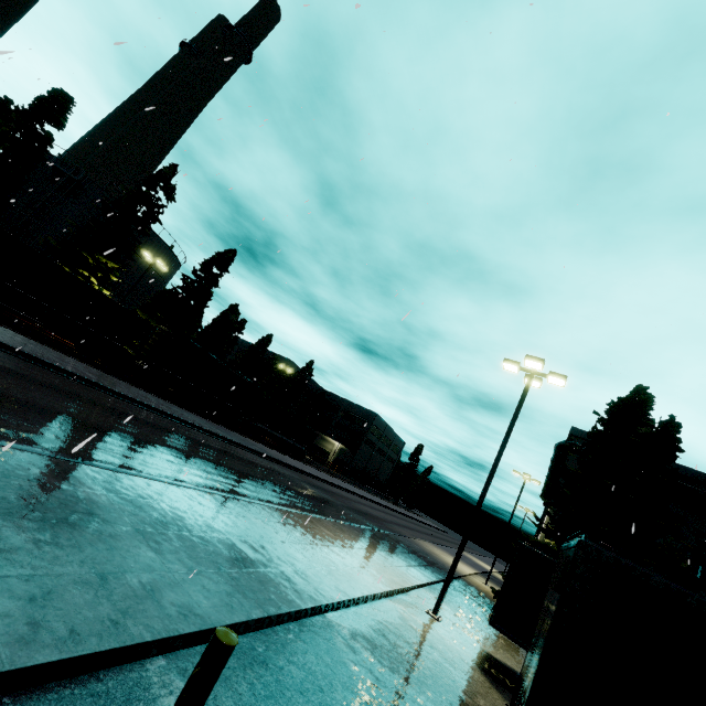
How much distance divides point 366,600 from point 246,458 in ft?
52.7

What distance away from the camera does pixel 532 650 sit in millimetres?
4996

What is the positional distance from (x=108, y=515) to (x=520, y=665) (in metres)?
14.2

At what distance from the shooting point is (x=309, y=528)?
44.3 feet

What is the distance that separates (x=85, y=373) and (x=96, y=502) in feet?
52.5

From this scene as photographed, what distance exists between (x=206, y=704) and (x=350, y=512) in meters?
24.7

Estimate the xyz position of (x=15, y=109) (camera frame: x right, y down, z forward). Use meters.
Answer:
(-28.86, -20.83, 30.23)

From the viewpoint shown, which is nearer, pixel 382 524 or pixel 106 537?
pixel 106 537

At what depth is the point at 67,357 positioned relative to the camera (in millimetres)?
20750

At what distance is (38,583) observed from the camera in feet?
13.1

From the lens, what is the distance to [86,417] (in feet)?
40.3

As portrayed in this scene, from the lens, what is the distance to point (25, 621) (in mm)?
3453

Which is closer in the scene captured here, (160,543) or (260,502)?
(160,543)

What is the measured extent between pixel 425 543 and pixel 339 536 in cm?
2223

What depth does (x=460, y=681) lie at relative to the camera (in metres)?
8.27

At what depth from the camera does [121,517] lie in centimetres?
641

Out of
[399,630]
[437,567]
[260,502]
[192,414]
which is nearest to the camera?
[399,630]

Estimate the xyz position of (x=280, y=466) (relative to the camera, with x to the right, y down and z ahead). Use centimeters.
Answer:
(-635, 993, 3100)

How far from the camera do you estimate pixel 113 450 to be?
10539 mm

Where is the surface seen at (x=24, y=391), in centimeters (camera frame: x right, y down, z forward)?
(-1050, 122, 1130)

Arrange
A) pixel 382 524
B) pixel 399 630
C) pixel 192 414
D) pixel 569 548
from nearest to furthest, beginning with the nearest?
pixel 569 548
pixel 399 630
pixel 192 414
pixel 382 524

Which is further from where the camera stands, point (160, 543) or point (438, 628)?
point (438, 628)

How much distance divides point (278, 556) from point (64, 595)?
5618mm
